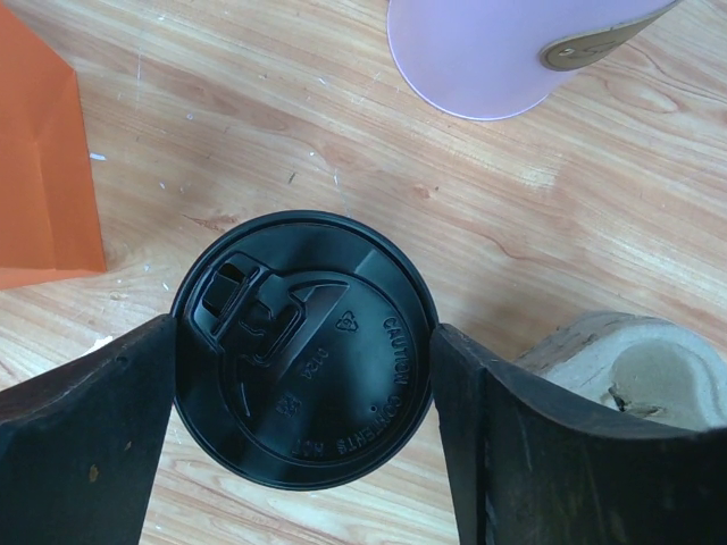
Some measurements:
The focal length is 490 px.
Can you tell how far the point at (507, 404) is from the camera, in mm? 86 mm.
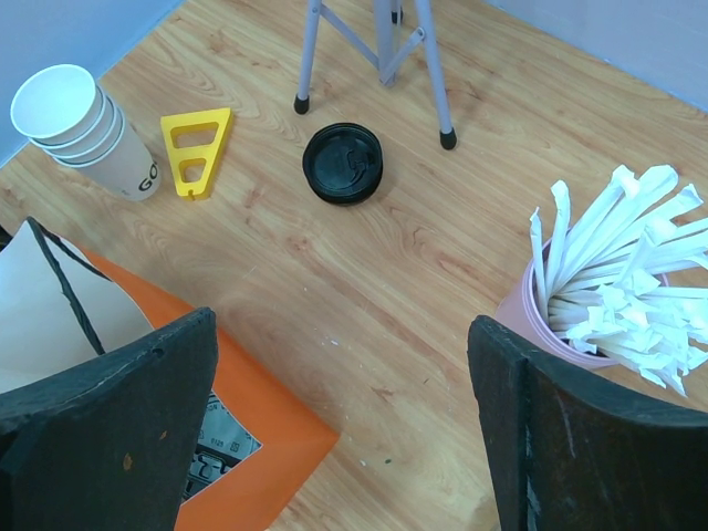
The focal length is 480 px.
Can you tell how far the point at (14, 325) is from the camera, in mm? 305 mm.
